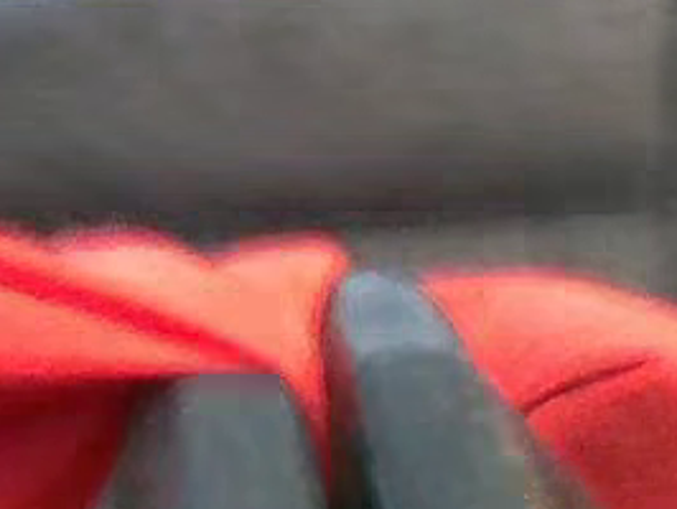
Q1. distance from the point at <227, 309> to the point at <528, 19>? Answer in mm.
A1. 756 mm

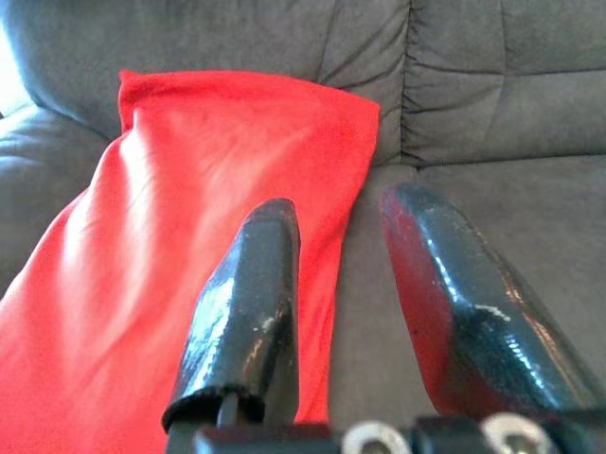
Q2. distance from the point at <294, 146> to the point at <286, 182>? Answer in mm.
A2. 66 mm

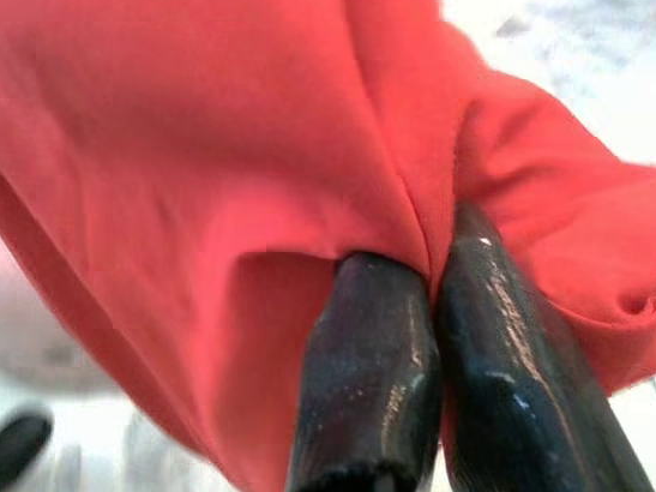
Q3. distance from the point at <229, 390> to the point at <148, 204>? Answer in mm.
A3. 50 mm

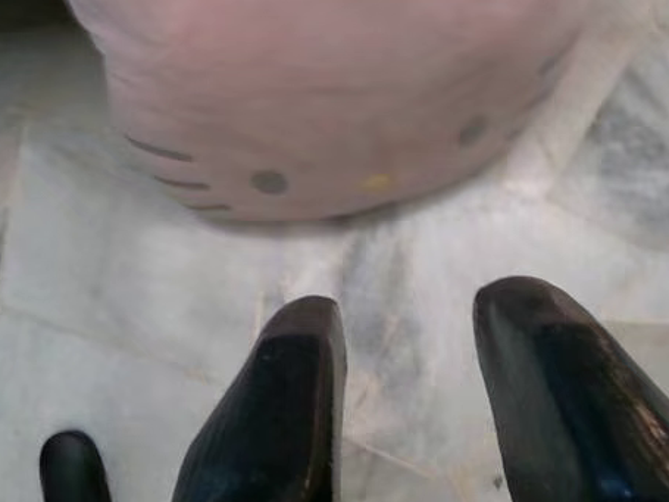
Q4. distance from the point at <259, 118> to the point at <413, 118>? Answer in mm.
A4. 126 mm

